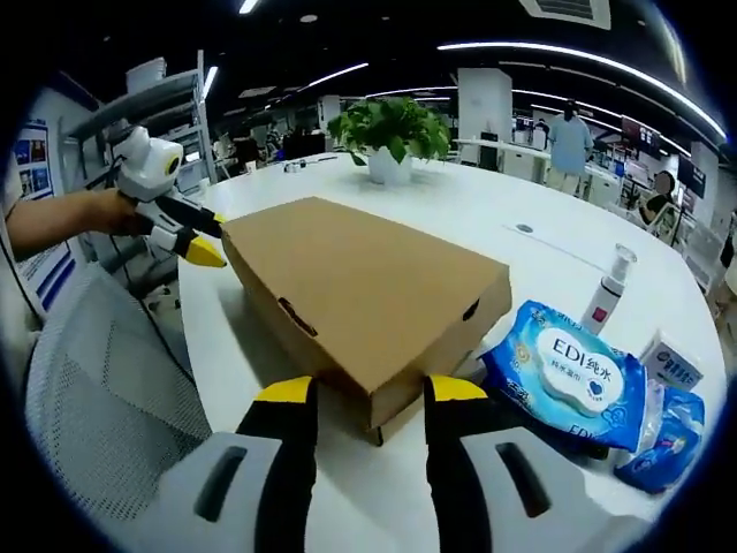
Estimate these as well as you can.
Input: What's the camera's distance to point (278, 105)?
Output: Close to 512.9 centimetres.
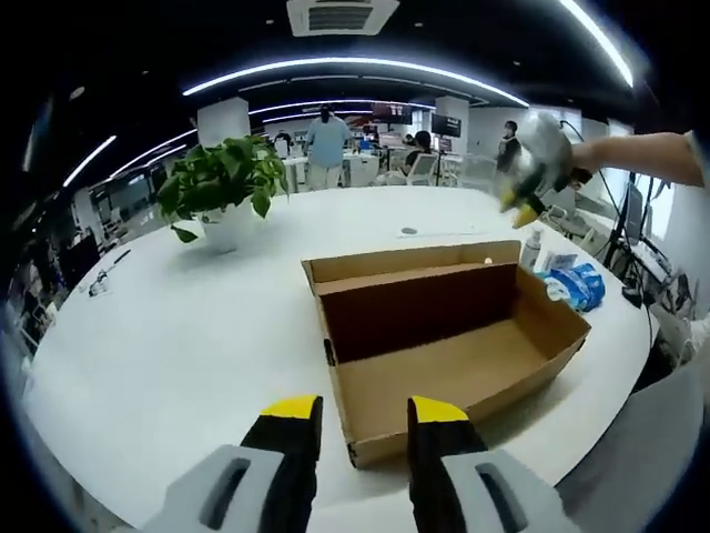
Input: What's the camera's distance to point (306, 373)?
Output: Close to 25.9 centimetres.
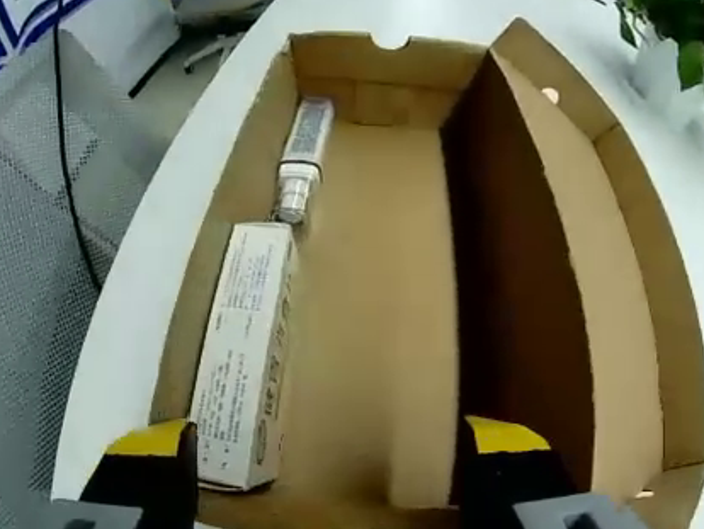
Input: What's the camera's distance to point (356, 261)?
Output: Close to 22.7 centimetres.
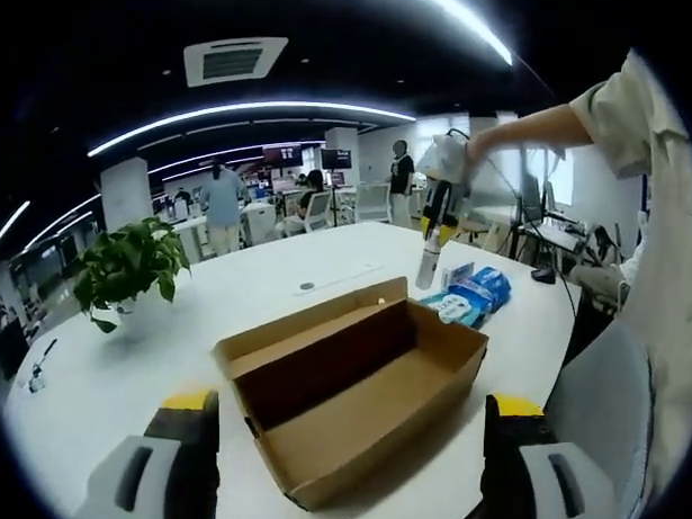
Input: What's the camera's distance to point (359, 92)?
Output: Close to 370.9 centimetres.
